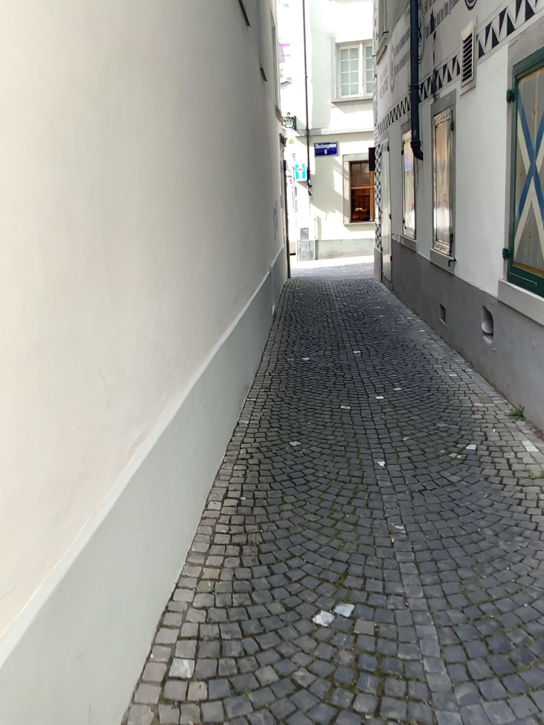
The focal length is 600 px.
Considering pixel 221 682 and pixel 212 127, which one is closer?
pixel 221 682

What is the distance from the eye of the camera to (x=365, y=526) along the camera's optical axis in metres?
3.05

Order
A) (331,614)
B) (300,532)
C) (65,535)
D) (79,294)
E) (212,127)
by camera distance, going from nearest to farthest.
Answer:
(65,535) < (79,294) < (331,614) < (300,532) < (212,127)

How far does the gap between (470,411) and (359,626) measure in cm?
259

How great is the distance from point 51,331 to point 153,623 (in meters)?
1.27

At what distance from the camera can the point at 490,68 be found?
4539 mm

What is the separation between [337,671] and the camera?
2.10 m

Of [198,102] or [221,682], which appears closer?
[221,682]

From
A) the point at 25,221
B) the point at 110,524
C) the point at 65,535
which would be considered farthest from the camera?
the point at 110,524

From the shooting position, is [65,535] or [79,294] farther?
[79,294]

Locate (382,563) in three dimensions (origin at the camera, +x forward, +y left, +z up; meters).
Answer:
(2.72, -0.51, -0.95)

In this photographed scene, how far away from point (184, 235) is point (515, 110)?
2.72 m

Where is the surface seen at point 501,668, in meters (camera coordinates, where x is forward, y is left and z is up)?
(2.08, -0.80, -1.09)

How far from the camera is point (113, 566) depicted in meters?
1.87

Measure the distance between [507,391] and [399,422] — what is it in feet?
3.11

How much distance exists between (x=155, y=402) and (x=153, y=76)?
137 centimetres

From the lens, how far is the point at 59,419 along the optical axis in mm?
1572

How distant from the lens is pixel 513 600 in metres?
2.40

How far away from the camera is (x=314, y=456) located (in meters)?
3.92

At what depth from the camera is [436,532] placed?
9.66ft

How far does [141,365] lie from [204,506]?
3.84 feet

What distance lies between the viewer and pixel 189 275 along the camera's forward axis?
321cm

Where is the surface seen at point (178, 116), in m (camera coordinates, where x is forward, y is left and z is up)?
(3.02, 0.46, 1.20)
